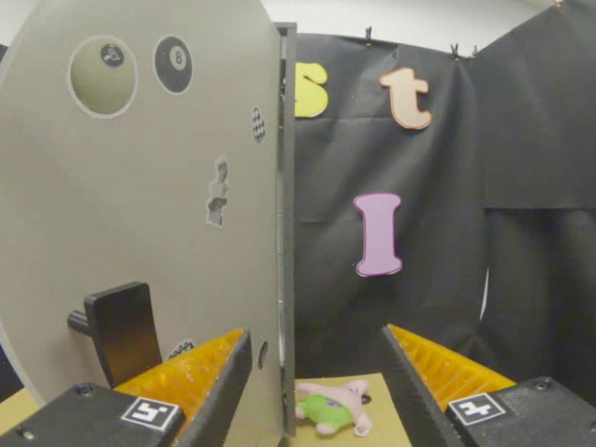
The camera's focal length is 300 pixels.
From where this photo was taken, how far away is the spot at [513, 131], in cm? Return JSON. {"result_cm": 74.4}
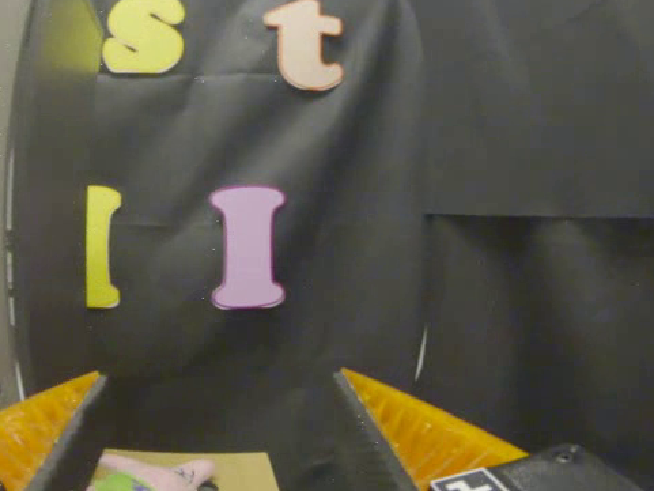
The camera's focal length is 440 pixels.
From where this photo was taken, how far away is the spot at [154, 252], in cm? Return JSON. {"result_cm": 87.8}
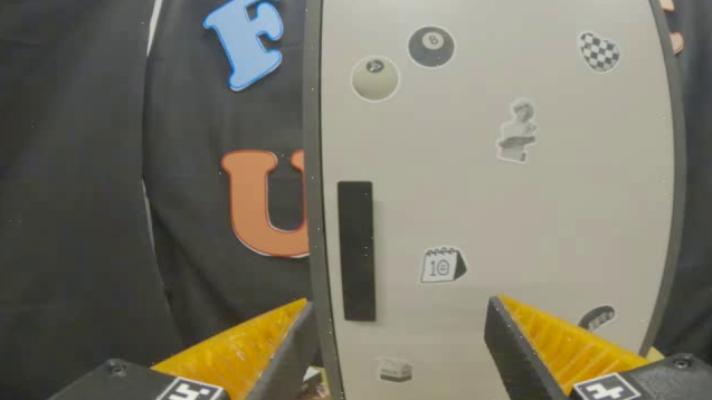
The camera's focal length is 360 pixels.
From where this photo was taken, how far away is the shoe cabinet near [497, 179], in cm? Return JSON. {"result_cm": 28.2}
